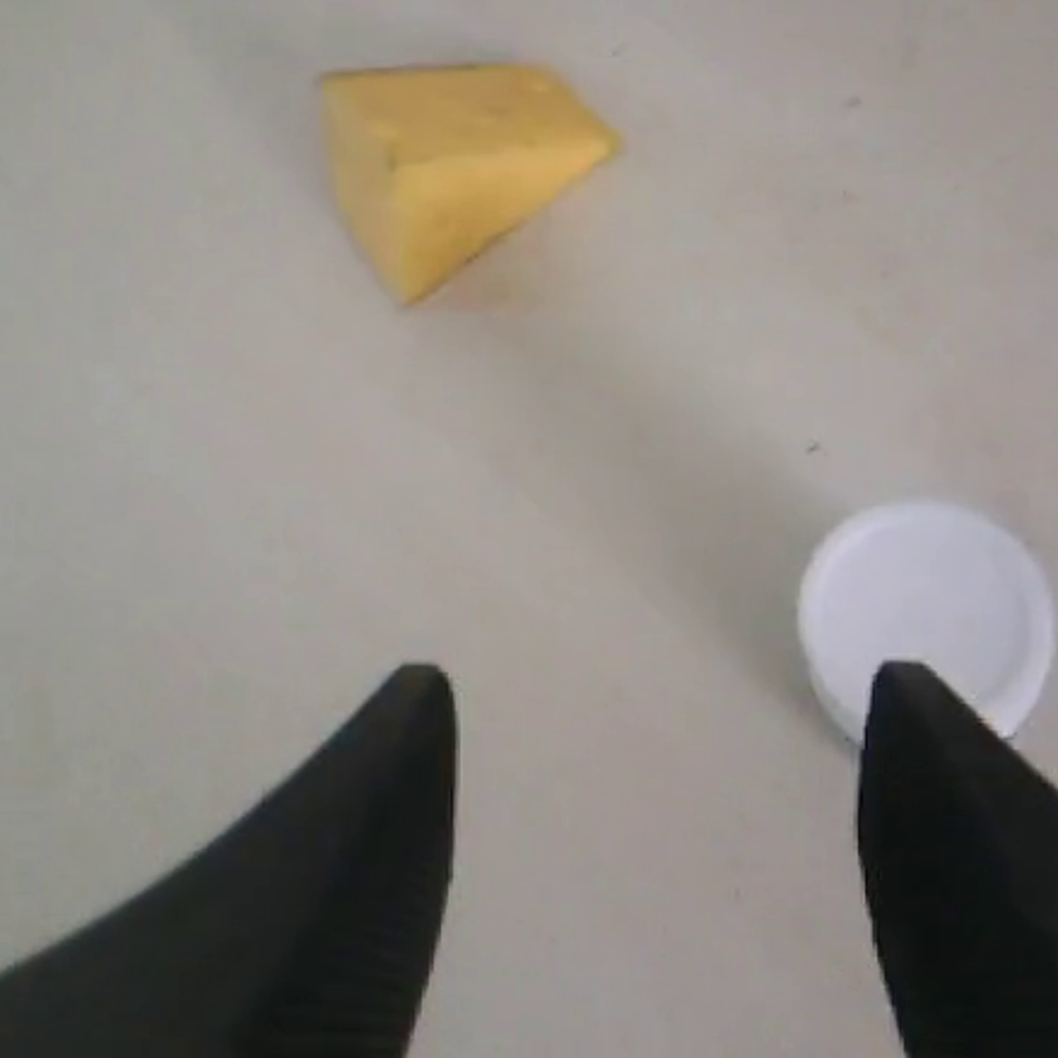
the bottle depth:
18.0 cm
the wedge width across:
6.5 cm
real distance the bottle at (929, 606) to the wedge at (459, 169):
16.7 cm
